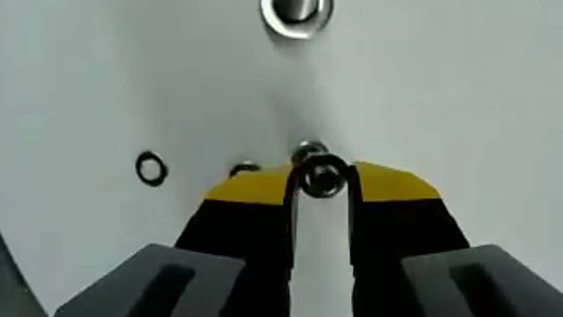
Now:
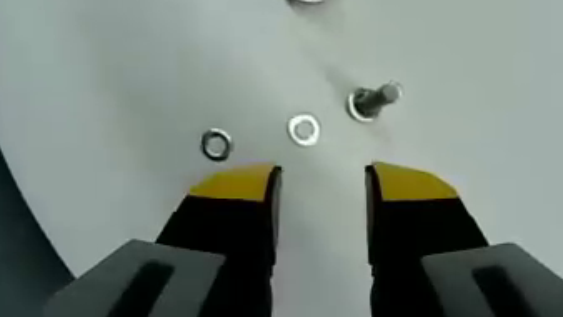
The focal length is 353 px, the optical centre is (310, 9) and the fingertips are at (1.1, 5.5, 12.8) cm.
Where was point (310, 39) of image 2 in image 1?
[283, 81]
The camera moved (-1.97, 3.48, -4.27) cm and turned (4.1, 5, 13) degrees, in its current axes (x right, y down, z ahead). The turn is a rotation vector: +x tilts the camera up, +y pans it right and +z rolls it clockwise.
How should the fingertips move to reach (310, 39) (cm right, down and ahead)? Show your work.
Match in image 1: (283, 81)
Lens distortion: small
Corrected for the turn = (283, 81) rotated by (-4.1, -5, -13) degrees = (272, 116)
Disparity in y = 116 − 39 = 77 px
Pixels from centre = 116 − 9 = 107 px
Depth = (focal length × move down − pixels from centre × move ahead) ÷ disparity = (353 × 3.48 − 107 × (-4.27)) ÷ 77 = (1228.44 − (-456.89)) ÷ 77 = 1685.33 ÷ 77 = 21.9 cm
Right of the camera = (x − centre x) × depth ÷ focal length = (310 − 310) × 21.9 ÷ 353 = 0.0 cm
Down from the camera = (y − centre y) × depth ÷ focal length = (39 − 9) × 21.9 ÷ 353 = 1.9 cm
Offset = (right, down, depth) − fingertips = (0.0, 1.9, 21.9) − (1.1, 5.5, 12.8) = (-1.1, -3.6, 9.1) cm
Between the fingers? no
